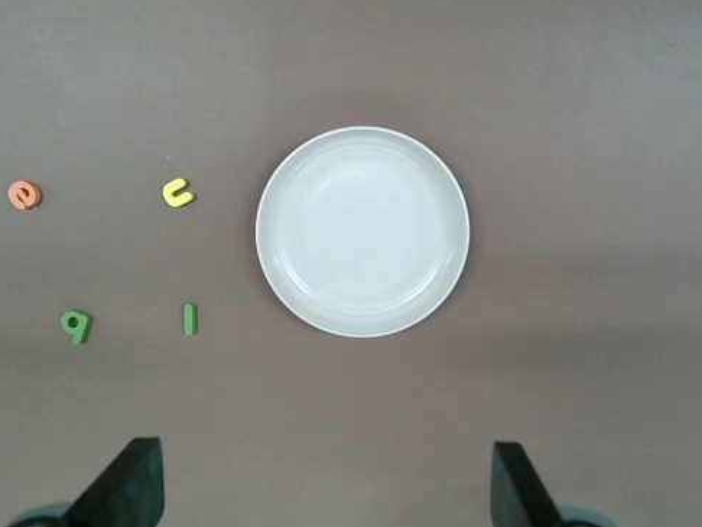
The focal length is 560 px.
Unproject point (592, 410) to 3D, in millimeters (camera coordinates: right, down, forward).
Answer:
(254, 154, 579)

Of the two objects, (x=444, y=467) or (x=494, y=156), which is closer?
(x=494, y=156)

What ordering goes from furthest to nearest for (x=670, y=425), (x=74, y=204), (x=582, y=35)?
(x=670, y=425), (x=74, y=204), (x=582, y=35)

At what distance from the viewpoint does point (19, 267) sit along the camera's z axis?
0.56m

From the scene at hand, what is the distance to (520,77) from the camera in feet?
1.67

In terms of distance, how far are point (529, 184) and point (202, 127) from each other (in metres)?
0.31

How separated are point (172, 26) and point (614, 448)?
610 millimetres

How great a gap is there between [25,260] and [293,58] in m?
0.33

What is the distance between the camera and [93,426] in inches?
23.36

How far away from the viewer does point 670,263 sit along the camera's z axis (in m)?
0.54

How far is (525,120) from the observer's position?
517mm

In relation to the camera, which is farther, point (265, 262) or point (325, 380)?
point (325, 380)

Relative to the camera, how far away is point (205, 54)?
51.0 cm

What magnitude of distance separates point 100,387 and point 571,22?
1.912 feet

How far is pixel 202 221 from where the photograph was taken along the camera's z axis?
0.54 meters

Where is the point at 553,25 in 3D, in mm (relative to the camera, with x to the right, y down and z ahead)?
(186, -218, 498)

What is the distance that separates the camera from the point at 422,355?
1.866ft

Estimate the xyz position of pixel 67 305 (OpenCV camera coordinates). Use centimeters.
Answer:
(-28.2, 4.1, 56.4)

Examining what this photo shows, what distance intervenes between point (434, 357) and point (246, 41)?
0.35m

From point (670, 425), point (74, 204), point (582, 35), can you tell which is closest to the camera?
point (582, 35)

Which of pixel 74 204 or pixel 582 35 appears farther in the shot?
pixel 74 204

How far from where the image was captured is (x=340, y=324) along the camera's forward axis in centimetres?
54.6

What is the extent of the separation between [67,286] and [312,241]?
249 millimetres
